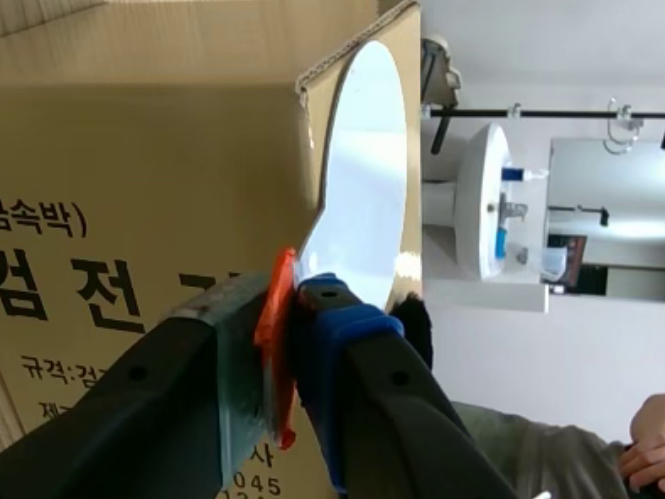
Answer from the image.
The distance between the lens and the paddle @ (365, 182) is 0.151 m.
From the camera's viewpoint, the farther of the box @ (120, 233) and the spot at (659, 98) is the spot at (659, 98).
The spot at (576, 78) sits 2.428 m from the camera.
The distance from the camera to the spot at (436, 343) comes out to 2.560 m.
